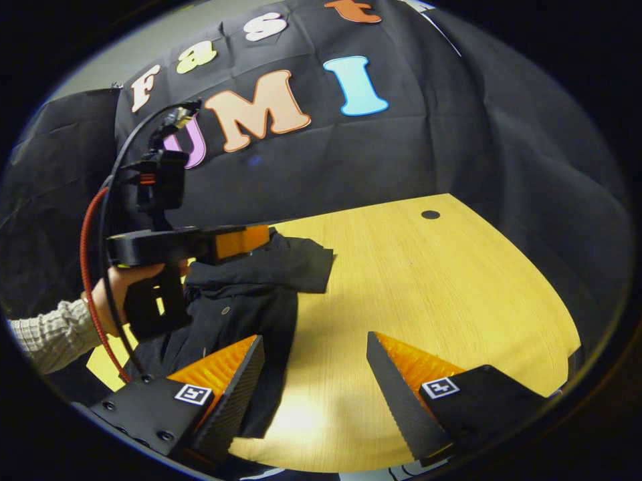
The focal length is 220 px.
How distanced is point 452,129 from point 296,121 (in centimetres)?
56.1

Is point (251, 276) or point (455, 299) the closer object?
point (455, 299)

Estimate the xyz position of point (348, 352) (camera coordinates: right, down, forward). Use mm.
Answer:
(36, 150, 232)

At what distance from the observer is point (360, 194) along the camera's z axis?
31.36 inches

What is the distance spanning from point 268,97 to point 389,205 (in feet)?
2.054

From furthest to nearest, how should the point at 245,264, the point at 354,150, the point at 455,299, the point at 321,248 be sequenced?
the point at 354,150, the point at 321,248, the point at 245,264, the point at 455,299

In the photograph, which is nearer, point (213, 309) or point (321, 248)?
point (213, 309)

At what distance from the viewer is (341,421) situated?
145 mm

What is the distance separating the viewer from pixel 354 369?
207 millimetres

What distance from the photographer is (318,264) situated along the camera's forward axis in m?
0.404

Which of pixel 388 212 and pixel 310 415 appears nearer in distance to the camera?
pixel 310 415

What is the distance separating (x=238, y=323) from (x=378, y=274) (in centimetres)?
24.8

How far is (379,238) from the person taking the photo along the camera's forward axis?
18.40 inches

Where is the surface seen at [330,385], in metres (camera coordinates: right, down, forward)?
(0.013, 0.179, 0.193)

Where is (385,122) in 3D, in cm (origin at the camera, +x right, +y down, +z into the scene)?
(22.6, -46.6, 64.0)

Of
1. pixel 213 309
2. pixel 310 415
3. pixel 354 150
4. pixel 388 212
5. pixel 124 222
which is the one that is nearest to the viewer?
pixel 310 415

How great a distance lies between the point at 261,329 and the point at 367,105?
798mm

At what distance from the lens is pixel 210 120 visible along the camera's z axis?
0.698 metres

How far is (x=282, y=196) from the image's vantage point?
2.814 feet

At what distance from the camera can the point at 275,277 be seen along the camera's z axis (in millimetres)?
376

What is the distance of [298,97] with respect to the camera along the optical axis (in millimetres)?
642

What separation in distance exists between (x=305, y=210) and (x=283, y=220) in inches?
4.30

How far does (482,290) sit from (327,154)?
27.12 inches
